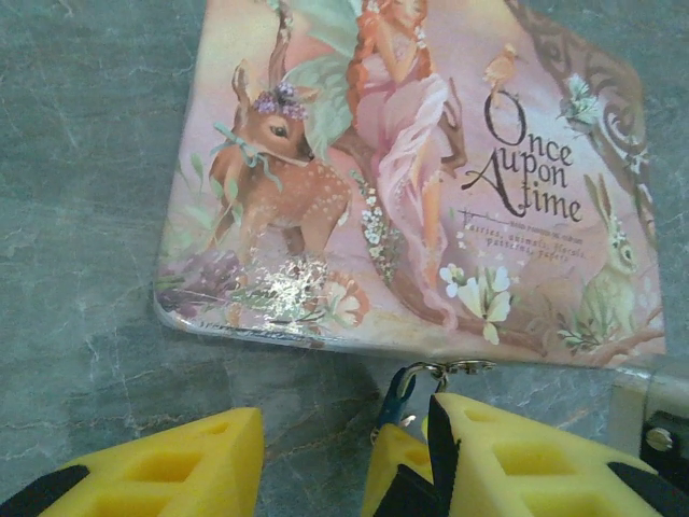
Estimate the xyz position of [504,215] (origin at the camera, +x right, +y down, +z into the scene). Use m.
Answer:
(0.071, -0.019, 0.182)

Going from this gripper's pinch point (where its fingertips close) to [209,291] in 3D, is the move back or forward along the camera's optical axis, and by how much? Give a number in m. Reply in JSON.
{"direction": "forward", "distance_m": 0.029}

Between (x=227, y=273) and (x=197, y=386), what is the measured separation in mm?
94

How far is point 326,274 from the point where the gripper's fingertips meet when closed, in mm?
55

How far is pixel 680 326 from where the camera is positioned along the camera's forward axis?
37.2 centimetres

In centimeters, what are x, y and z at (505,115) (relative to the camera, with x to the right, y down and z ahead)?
(7.6, -6.6, 19.3)

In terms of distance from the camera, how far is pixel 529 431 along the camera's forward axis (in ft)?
0.240

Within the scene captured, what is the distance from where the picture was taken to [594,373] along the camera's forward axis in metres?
0.314

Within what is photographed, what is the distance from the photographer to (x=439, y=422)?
82mm

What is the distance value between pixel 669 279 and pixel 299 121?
1.292ft

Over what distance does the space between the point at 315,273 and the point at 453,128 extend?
9.0 centimetres

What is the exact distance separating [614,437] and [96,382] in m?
0.193

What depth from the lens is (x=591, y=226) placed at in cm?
20.6

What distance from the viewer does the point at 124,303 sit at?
0.189 meters

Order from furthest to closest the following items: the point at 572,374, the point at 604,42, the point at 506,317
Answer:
the point at 604,42
the point at 572,374
the point at 506,317

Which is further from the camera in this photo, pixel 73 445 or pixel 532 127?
pixel 532 127

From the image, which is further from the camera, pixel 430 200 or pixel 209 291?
pixel 430 200

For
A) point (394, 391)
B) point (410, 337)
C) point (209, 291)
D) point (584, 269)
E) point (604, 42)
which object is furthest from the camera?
point (604, 42)

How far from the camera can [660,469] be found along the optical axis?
11.0cm

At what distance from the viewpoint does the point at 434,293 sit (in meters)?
0.158

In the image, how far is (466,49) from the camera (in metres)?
0.190

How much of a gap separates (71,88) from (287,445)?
0.198 metres

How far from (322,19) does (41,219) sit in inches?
5.66

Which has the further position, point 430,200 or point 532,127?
point 532,127

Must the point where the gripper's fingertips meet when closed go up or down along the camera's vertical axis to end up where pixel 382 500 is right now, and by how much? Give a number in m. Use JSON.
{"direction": "down", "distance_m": 0.057}

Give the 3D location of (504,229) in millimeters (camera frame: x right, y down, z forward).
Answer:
(70, -13, 180)

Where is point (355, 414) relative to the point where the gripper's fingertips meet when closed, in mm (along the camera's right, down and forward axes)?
(8, 48, 133)
